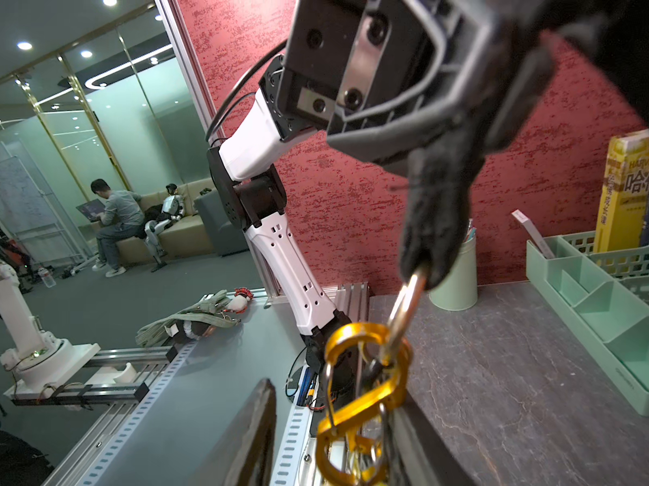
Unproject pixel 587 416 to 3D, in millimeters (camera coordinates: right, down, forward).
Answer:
(370, 228, 386)

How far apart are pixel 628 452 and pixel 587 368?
4.76 inches

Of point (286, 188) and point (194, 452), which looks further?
point (286, 188)

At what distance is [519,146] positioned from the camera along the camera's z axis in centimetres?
57.9

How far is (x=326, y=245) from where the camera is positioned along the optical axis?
30.44 inches

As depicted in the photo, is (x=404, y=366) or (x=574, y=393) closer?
(x=404, y=366)

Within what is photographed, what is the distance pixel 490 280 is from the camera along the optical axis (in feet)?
2.376

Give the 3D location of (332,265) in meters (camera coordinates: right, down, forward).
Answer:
(0.025, 0.060, 0.798)

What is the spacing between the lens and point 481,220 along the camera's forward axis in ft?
2.170

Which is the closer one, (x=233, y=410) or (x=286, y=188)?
(x=233, y=410)

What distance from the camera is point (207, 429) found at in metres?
0.527

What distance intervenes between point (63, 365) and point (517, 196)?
3.983 ft

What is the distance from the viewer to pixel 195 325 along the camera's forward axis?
0.741 m

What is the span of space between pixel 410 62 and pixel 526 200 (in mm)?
688

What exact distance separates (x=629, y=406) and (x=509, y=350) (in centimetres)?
15.0

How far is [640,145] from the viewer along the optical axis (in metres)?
0.465

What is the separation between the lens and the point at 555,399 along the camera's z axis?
1.364 feet

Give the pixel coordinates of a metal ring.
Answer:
(403,303)
